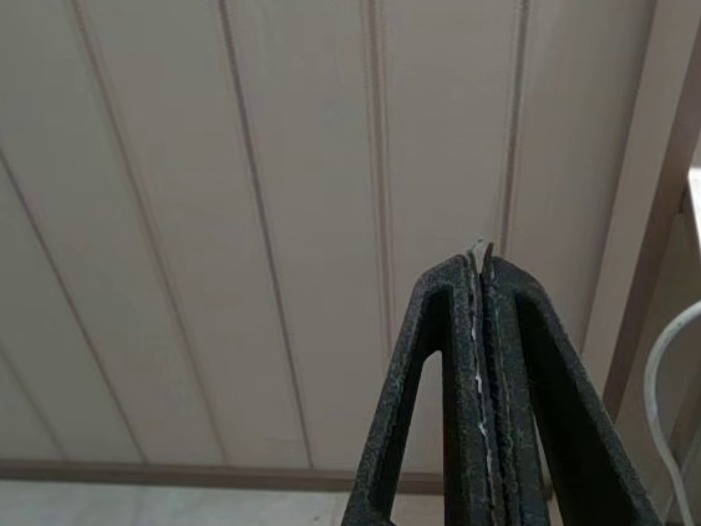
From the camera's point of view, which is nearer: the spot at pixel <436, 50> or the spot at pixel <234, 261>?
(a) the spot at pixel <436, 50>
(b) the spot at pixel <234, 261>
(a) the spot at pixel <436, 50>
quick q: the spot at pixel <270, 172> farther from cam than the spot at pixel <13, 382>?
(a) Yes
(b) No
(b) No
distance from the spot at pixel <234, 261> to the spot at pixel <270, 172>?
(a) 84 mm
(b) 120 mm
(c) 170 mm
(b) 120 mm
